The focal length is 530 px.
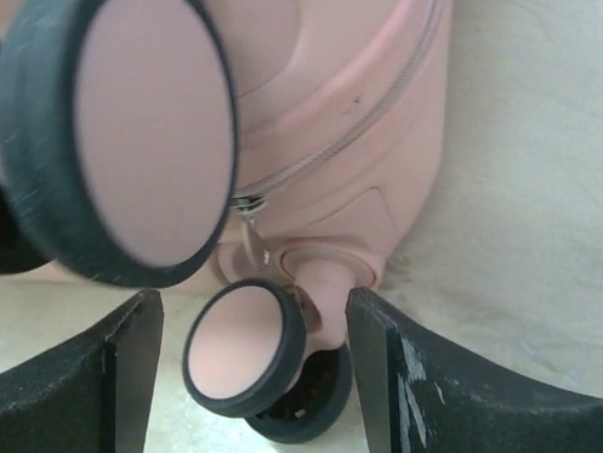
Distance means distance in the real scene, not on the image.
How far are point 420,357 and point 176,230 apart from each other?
47mm

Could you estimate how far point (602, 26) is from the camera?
30.6 cm

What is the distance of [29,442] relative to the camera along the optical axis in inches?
2.38

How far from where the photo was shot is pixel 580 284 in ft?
0.75

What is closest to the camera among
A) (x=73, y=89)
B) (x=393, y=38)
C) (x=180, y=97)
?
(x=73, y=89)

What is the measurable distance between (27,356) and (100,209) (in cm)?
27.0

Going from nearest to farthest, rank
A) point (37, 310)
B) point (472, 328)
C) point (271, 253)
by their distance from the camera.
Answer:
point (271, 253) < point (472, 328) < point (37, 310)

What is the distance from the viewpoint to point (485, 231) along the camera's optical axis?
0.841 feet

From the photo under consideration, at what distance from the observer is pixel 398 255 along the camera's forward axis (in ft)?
0.86

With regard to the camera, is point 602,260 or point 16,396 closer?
point 16,396

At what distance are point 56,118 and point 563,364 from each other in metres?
0.21

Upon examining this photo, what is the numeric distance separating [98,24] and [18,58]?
1.2 cm

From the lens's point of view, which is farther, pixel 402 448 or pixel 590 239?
pixel 590 239

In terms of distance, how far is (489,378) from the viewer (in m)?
0.08

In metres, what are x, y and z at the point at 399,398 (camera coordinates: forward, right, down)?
(0.095, 0.017, 0.030)

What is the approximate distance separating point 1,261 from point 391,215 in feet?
0.48

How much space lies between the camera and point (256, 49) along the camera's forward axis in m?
0.12

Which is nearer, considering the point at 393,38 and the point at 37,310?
the point at 393,38

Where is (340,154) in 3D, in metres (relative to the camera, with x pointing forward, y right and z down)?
(0.160, 0.011, -0.022)

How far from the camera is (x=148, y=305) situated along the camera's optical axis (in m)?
0.13

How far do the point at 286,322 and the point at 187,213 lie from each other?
0.11 m

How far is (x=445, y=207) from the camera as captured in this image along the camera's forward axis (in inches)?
10.65

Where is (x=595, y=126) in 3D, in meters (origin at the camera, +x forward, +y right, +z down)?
(0.270, 0.145, -0.050)
